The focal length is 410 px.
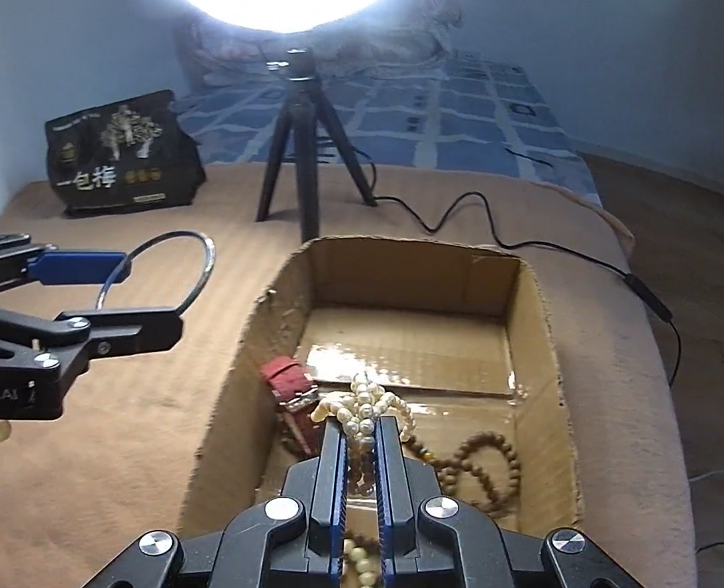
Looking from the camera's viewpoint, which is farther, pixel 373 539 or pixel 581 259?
pixel 581 259

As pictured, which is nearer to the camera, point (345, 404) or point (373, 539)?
point (345, 404)

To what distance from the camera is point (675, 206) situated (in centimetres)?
115.0

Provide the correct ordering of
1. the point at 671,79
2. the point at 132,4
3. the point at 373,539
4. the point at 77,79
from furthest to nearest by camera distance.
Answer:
the point at 671,79 > the point at 132,4 > the point at 77,79 > the point at 373,539

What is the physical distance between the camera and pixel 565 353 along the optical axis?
0.298 meters

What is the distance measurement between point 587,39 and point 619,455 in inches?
60.61

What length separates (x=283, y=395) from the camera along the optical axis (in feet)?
0.672

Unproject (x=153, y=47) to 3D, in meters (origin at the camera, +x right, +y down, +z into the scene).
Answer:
(-0.565, -0.686, 0.869)

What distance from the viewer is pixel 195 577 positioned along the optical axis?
0.181ft

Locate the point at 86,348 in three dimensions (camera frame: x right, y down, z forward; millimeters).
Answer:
(-96, 17, 119)

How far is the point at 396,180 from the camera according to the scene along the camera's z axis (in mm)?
504

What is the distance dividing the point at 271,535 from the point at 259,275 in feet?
1.073

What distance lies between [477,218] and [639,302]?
19.7 centimetres

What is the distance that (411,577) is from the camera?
60 mm

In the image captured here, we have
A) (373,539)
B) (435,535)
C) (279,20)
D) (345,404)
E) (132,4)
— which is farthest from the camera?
(132,4)

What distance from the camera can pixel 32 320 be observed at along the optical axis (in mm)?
106

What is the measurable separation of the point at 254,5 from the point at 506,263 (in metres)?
0.292

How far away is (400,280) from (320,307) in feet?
0.223

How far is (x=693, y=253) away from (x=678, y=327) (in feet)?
1.344

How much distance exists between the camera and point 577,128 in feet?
4.524

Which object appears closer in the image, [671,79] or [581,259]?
[581,259]

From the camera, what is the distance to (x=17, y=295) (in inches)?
14.82

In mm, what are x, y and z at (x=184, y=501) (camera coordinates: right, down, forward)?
(-82, 94, 158)
